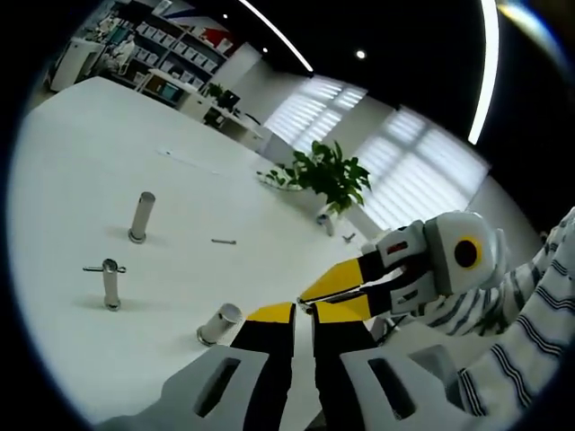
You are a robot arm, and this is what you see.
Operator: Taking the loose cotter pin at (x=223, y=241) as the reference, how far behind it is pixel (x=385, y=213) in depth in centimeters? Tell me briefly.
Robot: That's about 201.7 centimetres.
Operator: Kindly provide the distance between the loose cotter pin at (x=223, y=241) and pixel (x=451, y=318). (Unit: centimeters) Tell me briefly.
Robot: My estimate is 37.4 centimetres.
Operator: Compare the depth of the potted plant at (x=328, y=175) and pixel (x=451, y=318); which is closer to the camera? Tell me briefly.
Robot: Pixel (x=451, y=318).
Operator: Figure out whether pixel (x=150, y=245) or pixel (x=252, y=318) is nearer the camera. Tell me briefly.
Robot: Closer: pixel (x=252, y=318)
